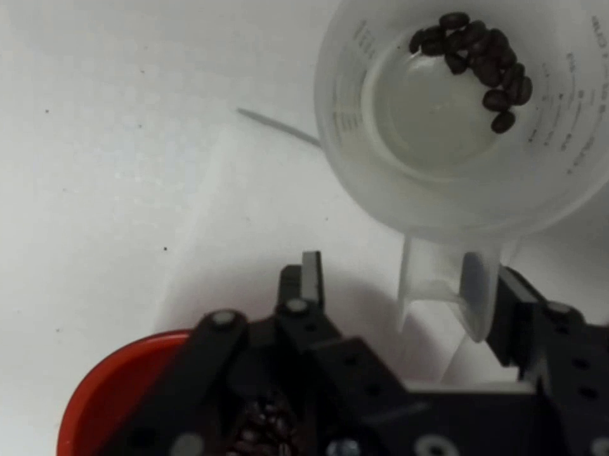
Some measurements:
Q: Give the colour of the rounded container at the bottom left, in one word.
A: Red
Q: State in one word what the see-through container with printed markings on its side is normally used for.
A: Measuring
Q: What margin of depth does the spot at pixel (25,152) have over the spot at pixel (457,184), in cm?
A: 4.9 cm
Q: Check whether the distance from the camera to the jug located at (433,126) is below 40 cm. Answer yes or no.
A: Yes
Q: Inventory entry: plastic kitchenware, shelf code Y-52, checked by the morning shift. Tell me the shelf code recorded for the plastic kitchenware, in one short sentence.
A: The shelf code is Y-52.
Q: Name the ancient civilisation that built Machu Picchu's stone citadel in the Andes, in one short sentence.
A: The Inca built Machu Picchu.
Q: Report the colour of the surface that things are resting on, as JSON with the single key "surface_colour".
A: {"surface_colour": "white"}
